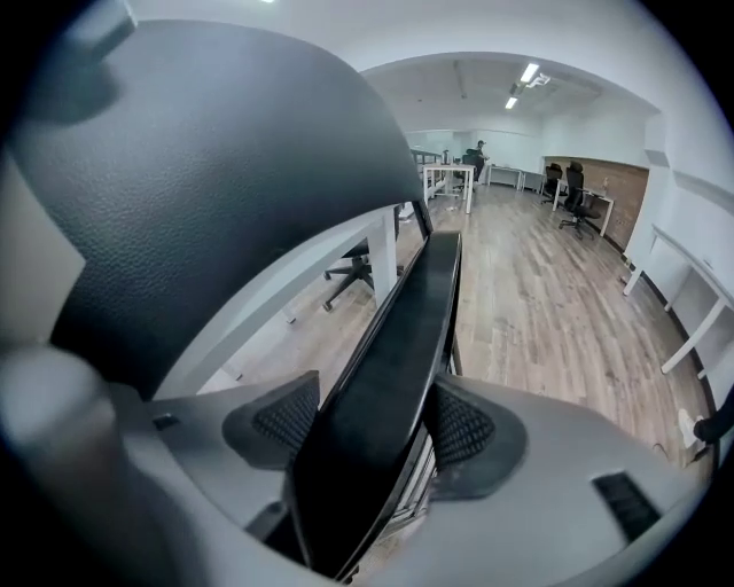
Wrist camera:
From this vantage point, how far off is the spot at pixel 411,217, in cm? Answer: Roughly 259 centimeters.
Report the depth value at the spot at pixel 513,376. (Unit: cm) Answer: Roughly 64 centimeters.
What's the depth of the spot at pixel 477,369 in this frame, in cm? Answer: Roughly 72 centimeters.
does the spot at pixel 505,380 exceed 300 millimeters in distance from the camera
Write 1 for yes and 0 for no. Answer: 1
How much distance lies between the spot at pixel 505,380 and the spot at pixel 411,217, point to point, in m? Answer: Roughly 2.51 meters.
